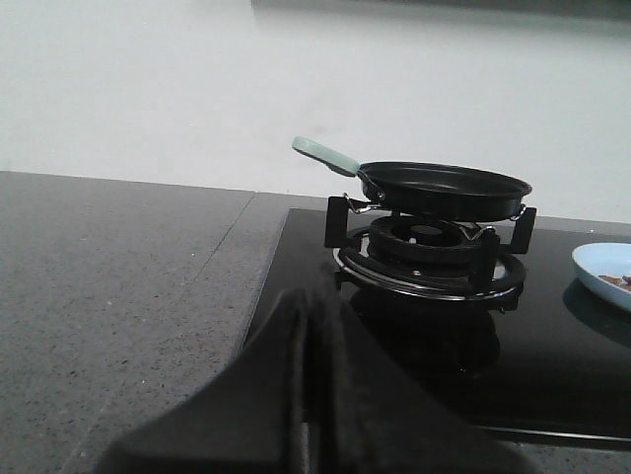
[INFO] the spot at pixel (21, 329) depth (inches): 12.6
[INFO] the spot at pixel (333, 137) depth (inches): 28.3
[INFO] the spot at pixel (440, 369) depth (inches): 11.9
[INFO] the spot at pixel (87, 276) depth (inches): 16.1
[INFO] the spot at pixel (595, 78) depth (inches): 27.0
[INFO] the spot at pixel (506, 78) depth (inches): 27.1
